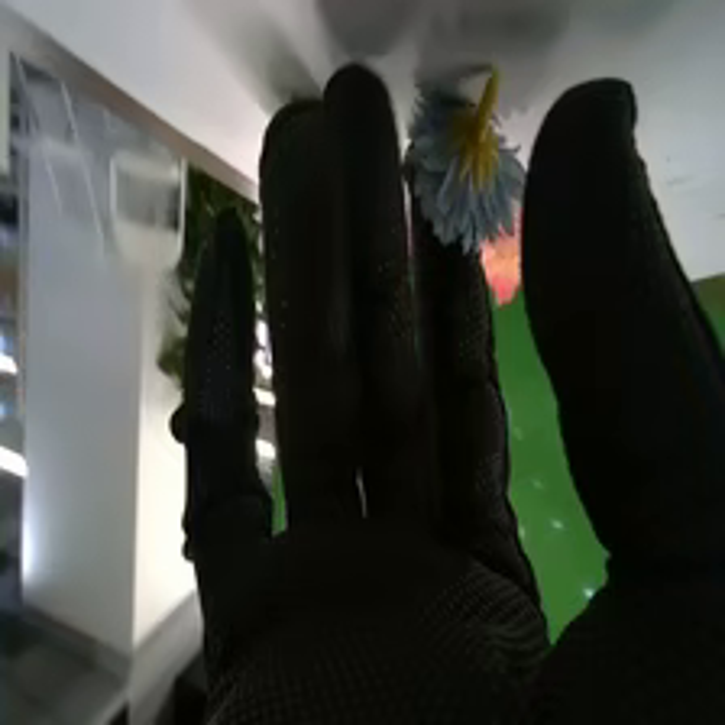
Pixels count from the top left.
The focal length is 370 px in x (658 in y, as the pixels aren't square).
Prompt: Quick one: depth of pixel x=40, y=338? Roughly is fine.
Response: About 2.7 m

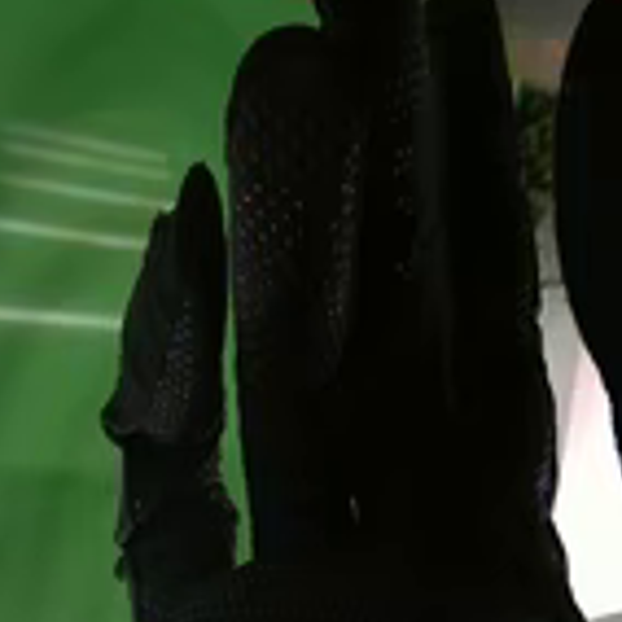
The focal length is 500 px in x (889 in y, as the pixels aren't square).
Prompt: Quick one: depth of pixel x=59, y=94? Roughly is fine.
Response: About 1.1 m

